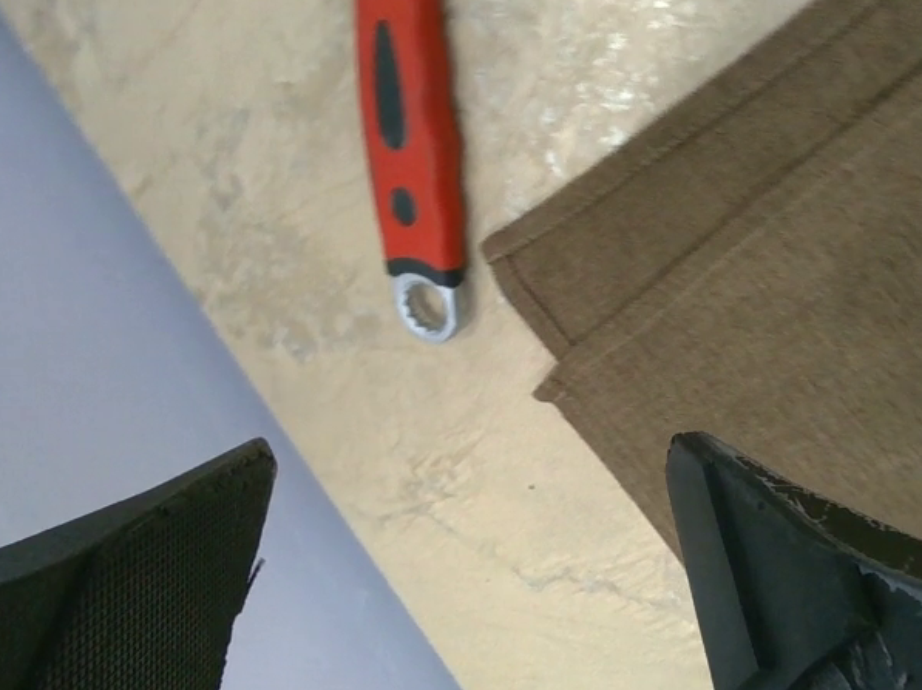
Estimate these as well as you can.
<question>How much more must the gripper move forward for its fingers to be level with the red-handled wrench, in centimeters? No need to be exact. Just the number.</question>
<answer>12</answer>
<question>The red-handled wrench — left of the gripper or not? True or false?</question>
<answer>true</answer>
